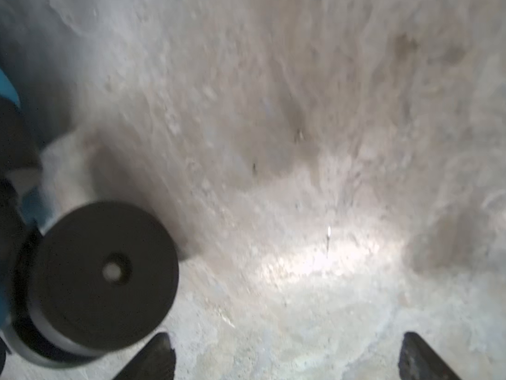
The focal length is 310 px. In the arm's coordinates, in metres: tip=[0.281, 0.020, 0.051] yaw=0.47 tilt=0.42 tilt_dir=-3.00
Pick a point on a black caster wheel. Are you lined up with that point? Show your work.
Black caster wheel: pixel (103, 280)
Going straight down, the gripper lands at: (313, 270)
Gap right in the picture ≈ -0.076 m
Gap up in the picture ≈ 0.000 m
Picture right, in the arm's axes = (cos(yaw), sin(yaw)) = (cos(0.47), sin(0.47)) = (0.892, 0.453)
Picture up, in the arm's axes = (-sin(yaw), cos(yaw)) = (-0.453, 0.892)
Move = gap right × picture right + gap up × picture up = -0.076 × (0.892, 0.453) + 0.000 × (-0.453, 0.892) = (-0.068, -0.034) m
New position = tip + move = (0.281, 0.020) + (-0.068, -0.034) = (0.213, -0.014) m
Distance to move = √((-0.068)² + (-0.034)²) = 0.076 m
Lined up (within 0.02 m)? 0.076 ≥ 0.02, so no
